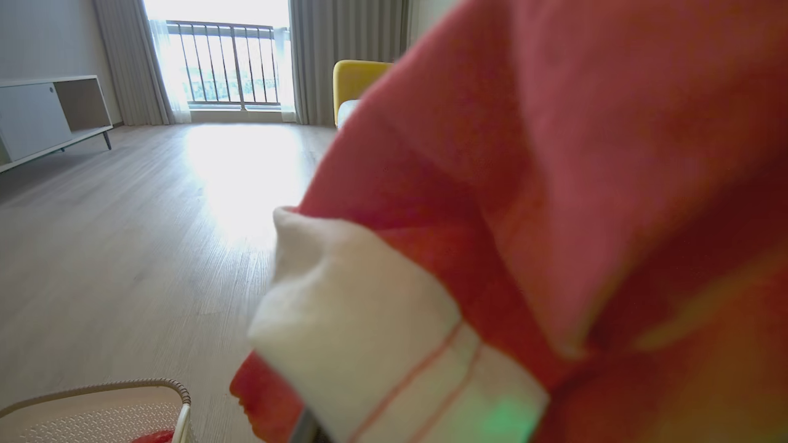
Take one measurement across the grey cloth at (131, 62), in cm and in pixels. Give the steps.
Real size ≈ 43.3 cm
Edge pixels: (110, 68), (155, 56)
Apparent size = √((155 - 110)² + (68 - 56)²) = 47 px
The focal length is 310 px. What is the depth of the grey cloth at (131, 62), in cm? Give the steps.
Depth = focal length × real size / apparent size = 310 × 43.3 / 47 = 285.6 cm
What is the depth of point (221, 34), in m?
3.183
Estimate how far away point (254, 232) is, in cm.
121.8
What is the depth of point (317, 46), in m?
3.383
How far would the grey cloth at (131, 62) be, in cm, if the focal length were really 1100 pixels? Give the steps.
Depth = focal length × real size / apparent size = 1100 × 43.3 / 47 = 1013.4 cm
